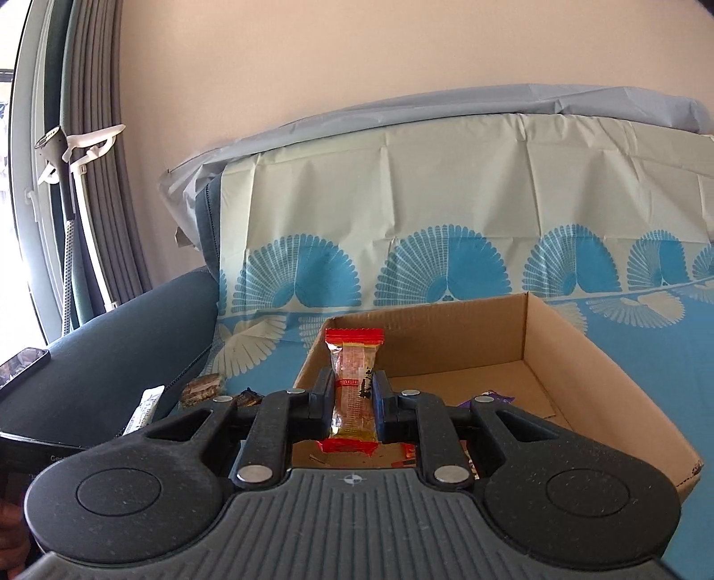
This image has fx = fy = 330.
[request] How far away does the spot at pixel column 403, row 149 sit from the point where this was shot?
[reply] 65.2 cm.
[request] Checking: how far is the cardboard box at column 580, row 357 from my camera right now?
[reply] 27.0 cm.
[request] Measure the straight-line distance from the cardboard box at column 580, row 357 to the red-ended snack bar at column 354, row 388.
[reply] 26.5 cm.
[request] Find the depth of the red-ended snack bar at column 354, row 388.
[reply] 12.7 cm.
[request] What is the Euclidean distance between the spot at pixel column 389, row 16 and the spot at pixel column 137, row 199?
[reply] 99.7 cm.
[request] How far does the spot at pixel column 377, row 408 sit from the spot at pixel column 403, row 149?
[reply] 66.0 cm.
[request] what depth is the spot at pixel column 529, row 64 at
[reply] 65.9 cm.
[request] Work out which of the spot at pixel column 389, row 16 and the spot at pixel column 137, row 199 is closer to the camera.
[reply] The spot at pixel column 389, row 16.
